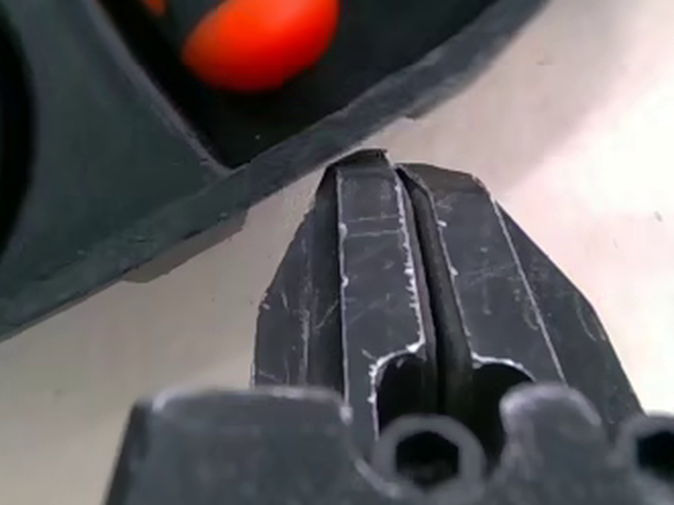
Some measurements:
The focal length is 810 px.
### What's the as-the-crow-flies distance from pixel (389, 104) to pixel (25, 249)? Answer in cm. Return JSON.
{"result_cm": 5.0}

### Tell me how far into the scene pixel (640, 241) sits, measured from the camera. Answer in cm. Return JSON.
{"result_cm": 12.8}

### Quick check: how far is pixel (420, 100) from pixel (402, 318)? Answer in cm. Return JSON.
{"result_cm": 3.1}

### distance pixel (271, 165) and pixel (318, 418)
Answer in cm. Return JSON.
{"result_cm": 4.0}

